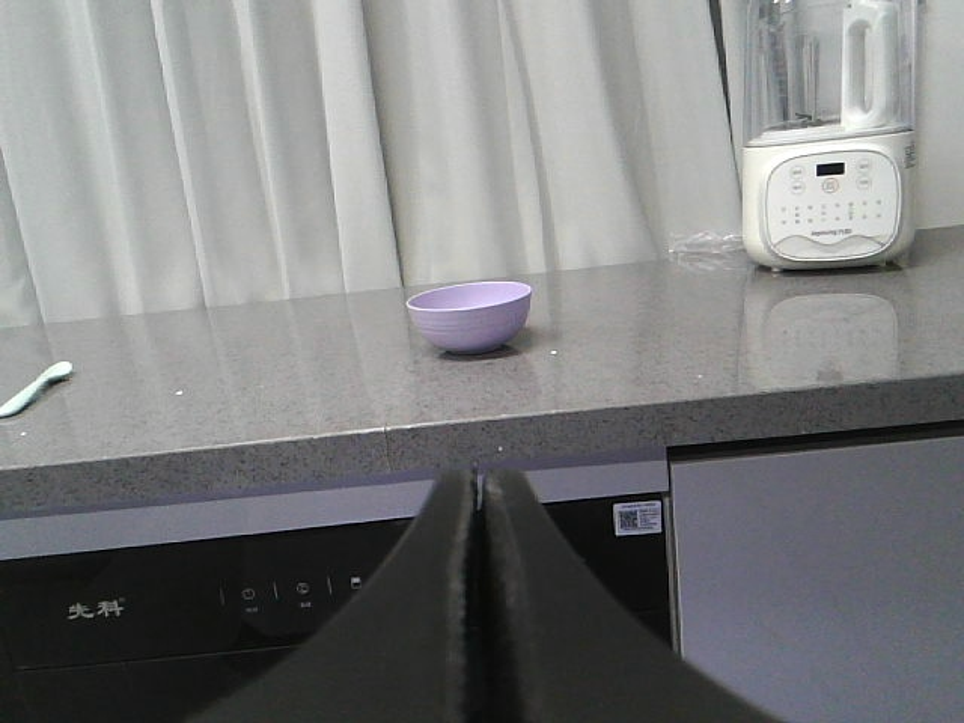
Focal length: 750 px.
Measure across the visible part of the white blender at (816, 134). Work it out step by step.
Physical size ≈ 24.3 cm
Edge pixels: (743, 133), (913, 136)
Apparent size = √((913 − 743)² + (136 − 133)²) = 170 px
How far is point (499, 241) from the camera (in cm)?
121.0
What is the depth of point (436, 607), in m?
0.08
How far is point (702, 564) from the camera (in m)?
0.65
